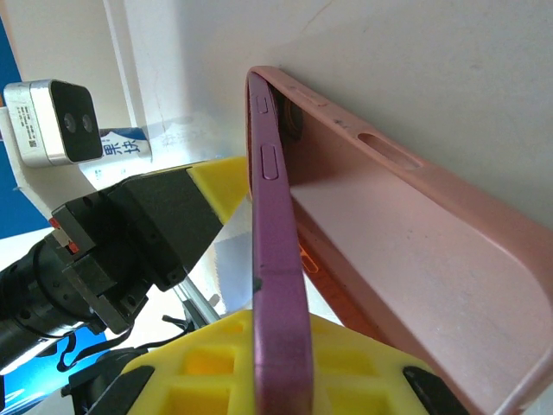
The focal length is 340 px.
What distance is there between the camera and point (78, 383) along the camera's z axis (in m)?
0.34

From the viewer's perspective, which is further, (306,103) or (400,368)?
(306,103)

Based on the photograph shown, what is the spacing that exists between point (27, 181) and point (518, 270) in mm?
202

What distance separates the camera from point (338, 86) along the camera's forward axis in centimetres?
12.7

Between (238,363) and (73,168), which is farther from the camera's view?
(73,168)

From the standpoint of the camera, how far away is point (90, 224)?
0.524 feet

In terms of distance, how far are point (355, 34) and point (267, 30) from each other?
2.27 inches

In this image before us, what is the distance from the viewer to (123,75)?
1.578 feet

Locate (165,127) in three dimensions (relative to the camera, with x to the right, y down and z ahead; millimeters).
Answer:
(-116, -85, 360)

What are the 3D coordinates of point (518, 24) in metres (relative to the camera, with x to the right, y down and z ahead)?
(0.054, -0.040, 0.074)

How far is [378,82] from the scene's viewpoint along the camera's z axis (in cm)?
11.1

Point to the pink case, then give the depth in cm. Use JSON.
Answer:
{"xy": [406, 251], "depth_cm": 11.3}

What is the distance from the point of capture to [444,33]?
0.09m

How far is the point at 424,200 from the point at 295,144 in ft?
0.23

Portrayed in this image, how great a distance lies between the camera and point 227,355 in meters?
0.07

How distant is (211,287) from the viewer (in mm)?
373

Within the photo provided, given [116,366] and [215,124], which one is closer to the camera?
[215,124]

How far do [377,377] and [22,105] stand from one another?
194mm
